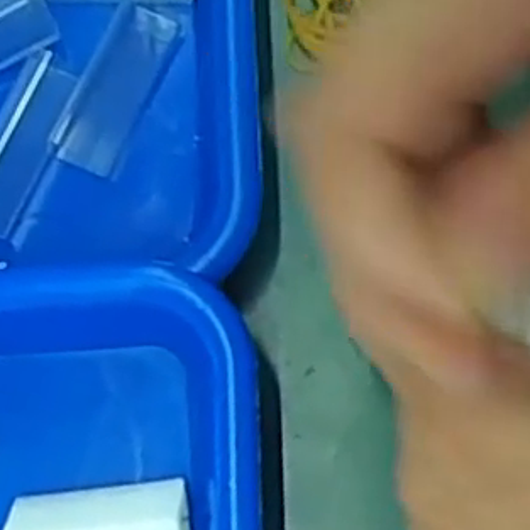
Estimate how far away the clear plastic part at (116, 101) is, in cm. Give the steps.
Edges: (157, 10), (75, 167)
Real size ≈ 5.3 cm
Size in the image = √((157 − 75)² + (167 − 10)²) = 177 px
Focal length ≈ 970 px
Depth = focal length × real size / size in the image = 970 × 5.3 / 177 = 29.0 cm
